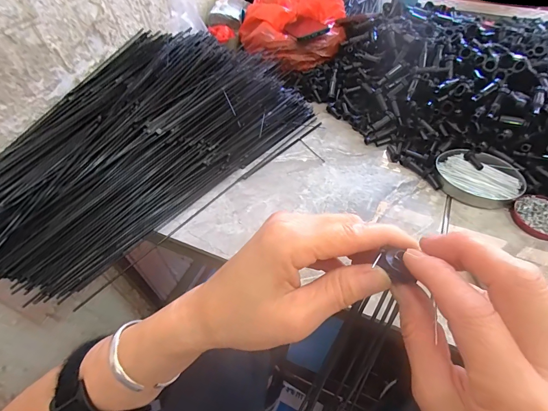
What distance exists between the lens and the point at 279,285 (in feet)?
0.575

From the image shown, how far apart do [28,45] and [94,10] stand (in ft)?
0.447

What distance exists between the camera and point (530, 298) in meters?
0.124

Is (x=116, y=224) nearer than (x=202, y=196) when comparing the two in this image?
Yes

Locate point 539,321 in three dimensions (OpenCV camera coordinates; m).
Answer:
(0.108, 0.047, 0.121)

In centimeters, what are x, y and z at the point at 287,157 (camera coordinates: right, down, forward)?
(2.7, -8.8, 58.5)

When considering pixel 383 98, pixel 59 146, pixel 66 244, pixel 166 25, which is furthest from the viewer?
pixel 166 25

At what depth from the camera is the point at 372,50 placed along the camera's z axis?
69.7cm

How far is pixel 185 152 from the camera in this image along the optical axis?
1.765 feet

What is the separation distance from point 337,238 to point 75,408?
218mm

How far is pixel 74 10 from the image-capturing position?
56.7 cm

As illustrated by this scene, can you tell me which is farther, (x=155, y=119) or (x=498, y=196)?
(x=155, y=119)

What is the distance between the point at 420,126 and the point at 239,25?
21.24 inches

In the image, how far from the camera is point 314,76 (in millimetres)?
708

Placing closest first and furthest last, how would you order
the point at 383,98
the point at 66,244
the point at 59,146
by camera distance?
1. the point at 66,244
2. the point at 59,146
3. the point at 383,98

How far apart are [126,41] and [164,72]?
13.0 cm

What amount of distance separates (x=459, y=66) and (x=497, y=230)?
1.046 feet

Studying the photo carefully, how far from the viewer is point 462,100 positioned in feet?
1.779

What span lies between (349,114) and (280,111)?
0.142m

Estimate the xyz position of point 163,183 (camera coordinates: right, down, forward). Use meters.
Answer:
(-0.173, -0.034, 0.515)

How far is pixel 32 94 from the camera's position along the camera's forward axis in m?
0.550

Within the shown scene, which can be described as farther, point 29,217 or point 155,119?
point 155,119

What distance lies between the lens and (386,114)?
23.83 inches
